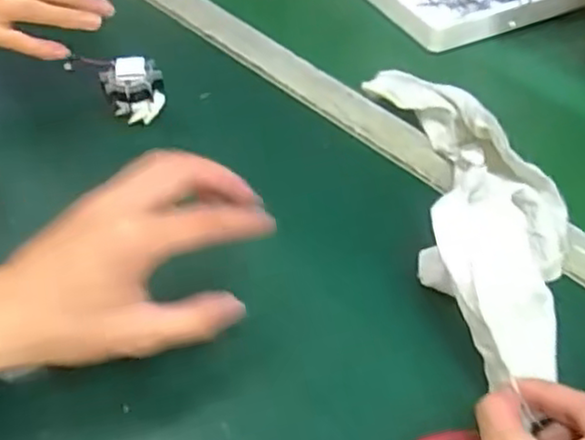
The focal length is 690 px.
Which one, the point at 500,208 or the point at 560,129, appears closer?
the point at 500,208

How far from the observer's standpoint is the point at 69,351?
1.132 feet

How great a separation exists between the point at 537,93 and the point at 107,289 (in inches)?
16.99

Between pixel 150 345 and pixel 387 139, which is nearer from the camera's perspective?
pixel 150 345

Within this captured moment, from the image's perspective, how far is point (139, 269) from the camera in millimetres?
343

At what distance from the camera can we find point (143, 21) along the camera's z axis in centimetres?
63.3

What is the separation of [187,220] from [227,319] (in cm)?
5.9

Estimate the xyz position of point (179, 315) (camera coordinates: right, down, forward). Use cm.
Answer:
(-5.7, 4.8, 35.6)

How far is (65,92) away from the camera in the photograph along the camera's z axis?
573mm

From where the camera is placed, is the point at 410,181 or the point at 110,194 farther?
the point at 410,181

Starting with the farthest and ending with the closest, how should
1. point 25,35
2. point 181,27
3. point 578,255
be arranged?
1. point 181,27
2. point 25,35
3. point 578,255

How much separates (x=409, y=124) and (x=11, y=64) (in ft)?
1.065

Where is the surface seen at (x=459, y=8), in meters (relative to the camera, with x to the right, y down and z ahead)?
(0.159, -0.202, 0.643)

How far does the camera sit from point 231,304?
1.221 ft

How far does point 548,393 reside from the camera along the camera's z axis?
0.342m

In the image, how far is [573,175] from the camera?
557 millimetres

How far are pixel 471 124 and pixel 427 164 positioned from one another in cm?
5.3

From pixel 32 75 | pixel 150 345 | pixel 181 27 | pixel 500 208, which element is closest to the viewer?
pixel 150 345

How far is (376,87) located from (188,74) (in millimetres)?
157

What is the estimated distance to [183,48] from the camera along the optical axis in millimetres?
604

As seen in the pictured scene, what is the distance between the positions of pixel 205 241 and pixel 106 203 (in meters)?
0.053

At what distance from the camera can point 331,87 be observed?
57.1 centimetres

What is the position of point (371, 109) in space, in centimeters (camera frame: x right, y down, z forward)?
(6.5, -9.0, 55.6)
